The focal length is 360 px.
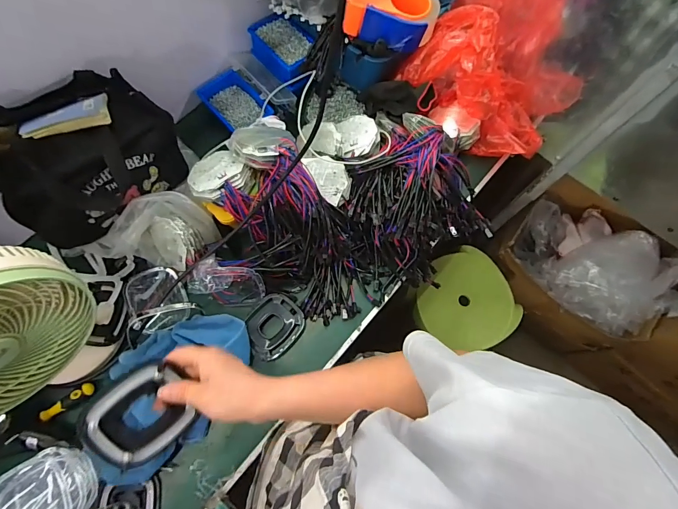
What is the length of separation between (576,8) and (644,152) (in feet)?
1.278

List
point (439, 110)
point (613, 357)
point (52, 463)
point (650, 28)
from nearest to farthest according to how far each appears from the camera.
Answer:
point (52, 463) < point (439, 110) < point (650, 28) < point (613, 357)

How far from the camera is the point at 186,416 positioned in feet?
1.313

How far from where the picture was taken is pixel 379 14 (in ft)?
2.060

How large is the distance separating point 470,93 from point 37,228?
79.6 cm

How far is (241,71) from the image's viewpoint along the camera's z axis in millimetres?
767

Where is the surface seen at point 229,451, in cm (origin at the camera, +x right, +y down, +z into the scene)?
(-18.3, 32.9, 60.0)

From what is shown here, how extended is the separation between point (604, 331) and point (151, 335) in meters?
1.175

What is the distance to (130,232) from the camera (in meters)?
0.556

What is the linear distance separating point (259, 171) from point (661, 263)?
1211 millimetres

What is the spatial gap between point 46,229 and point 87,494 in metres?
0.417

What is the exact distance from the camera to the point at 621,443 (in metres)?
0.157

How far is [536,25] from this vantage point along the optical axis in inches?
28.44

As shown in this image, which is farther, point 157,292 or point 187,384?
point 157,292

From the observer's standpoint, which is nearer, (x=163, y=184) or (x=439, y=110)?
(x=163, y=184)

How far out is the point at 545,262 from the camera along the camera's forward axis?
119.0 centimetres

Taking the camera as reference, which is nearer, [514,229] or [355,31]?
[355,31]

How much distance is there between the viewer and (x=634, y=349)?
1123 mm

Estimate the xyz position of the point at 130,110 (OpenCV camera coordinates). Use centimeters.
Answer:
(-32.7, -22.7, 56.4)

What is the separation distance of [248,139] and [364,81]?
323mm

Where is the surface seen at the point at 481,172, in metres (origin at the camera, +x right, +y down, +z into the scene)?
(0.311, -0.179, 0.782)

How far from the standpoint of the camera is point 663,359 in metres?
1.051

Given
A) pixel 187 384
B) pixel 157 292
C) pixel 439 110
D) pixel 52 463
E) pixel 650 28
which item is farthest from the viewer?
pixel 650 28
